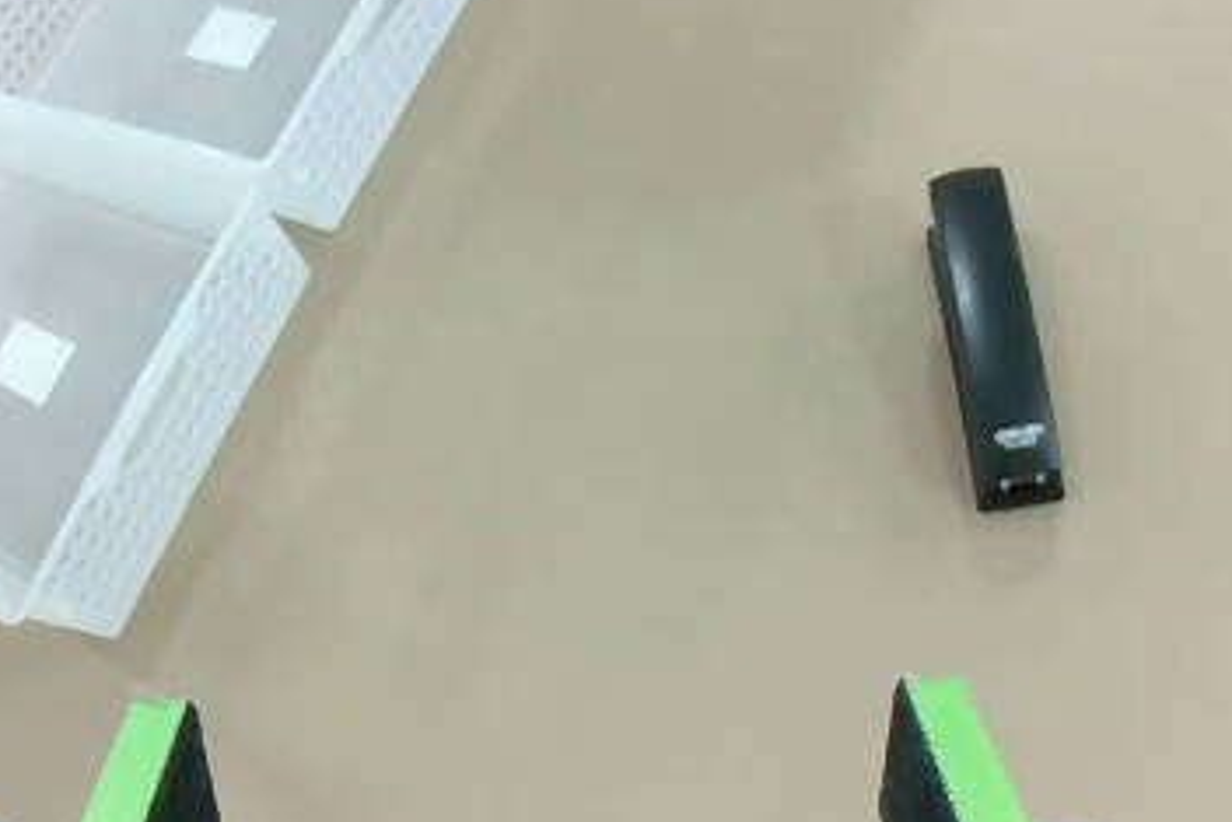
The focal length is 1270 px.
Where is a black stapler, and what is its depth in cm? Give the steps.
Position in the image: (992, 344)
Edges: (960, 169), (1024, 506)
Size in pixels = √((1024 - 960)² + (506 - 169)²) = 343 px
True size ≈ 12.2 cm
Distance from the camera = focal length × true size / size in pixels = 1270 × 12.2 / 343 = 45.2 cm
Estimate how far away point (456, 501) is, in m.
0.514
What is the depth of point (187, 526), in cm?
55.3
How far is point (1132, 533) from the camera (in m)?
0.419
